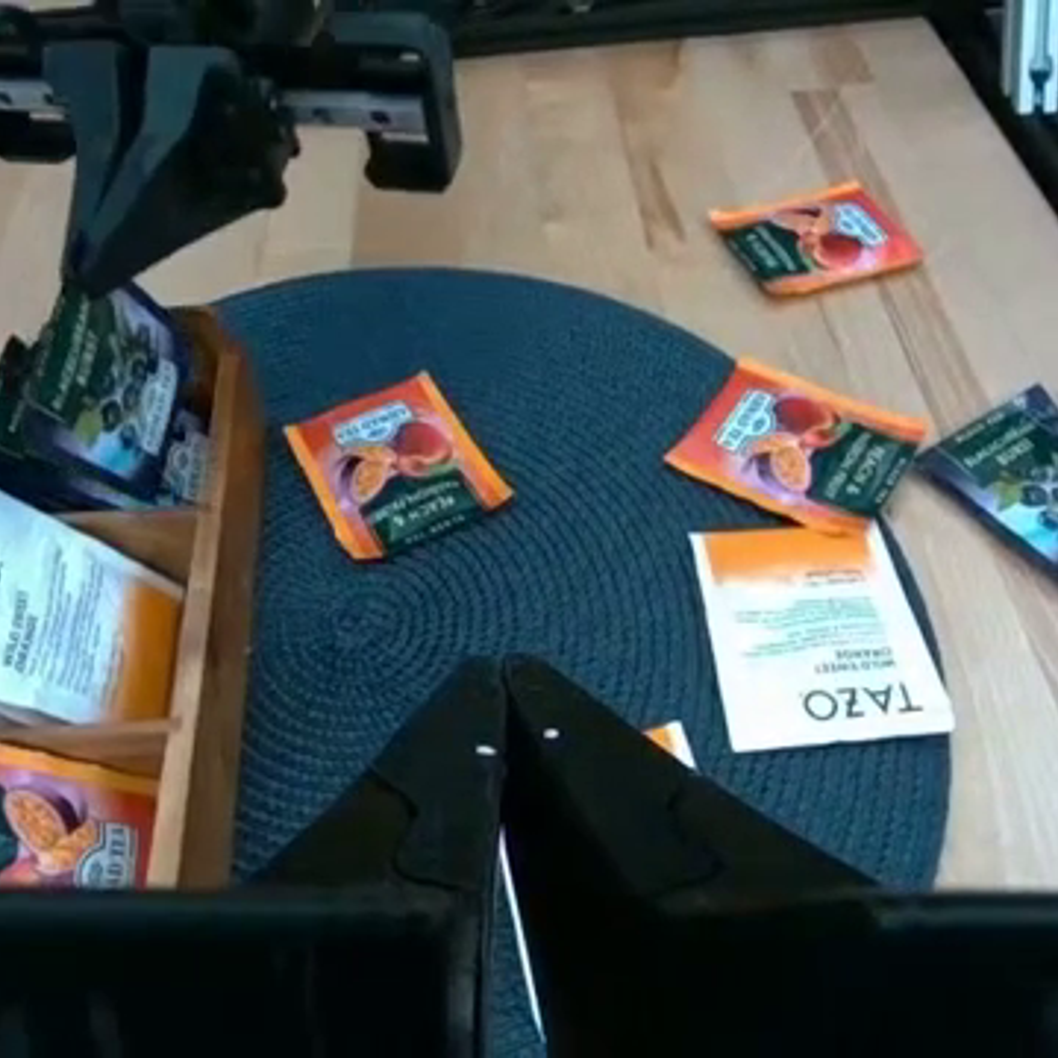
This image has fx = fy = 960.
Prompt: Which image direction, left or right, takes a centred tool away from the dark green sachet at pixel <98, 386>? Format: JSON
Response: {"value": "right"}

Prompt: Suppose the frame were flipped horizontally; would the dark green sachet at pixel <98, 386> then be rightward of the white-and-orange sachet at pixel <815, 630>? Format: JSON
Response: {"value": "yes"}

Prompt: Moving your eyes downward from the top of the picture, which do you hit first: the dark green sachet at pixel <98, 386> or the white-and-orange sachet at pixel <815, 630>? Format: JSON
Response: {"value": "the dark green sachet"}

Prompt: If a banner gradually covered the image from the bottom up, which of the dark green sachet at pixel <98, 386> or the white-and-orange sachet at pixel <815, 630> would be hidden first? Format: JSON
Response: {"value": "the white-and-orange sachet"}

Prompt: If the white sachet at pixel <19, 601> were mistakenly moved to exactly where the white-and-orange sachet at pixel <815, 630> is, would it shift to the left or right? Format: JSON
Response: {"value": "right"}

